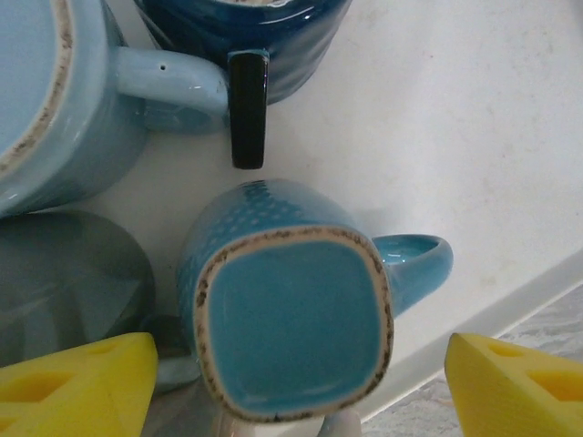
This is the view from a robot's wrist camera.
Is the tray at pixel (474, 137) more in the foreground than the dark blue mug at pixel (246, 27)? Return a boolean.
False
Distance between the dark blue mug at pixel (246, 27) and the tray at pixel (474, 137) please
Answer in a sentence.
The straight-line distance between the dark blue mug at pixel (246, 27) and the tray at pixel (474, 137) is 15.4 centimeters.
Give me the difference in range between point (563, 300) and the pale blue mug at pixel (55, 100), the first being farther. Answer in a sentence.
With the pale blue mug at pixel (55, 100) set to zero depth, point (563, 300) sits at 12.8 centimeters.
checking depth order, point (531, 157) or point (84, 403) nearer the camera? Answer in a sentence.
Weighing point (531, 157) against point (84, 403) for camera distance, the nearer is point (84, 403).
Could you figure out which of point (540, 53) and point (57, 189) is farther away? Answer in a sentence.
Depth comparison of point (540, 53) and point (57, 189): the farther is point (540, 53).
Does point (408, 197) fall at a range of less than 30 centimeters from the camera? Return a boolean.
True
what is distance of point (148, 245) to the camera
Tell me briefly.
The camera is separated from point (148, 245) by 18.2 centimeters.
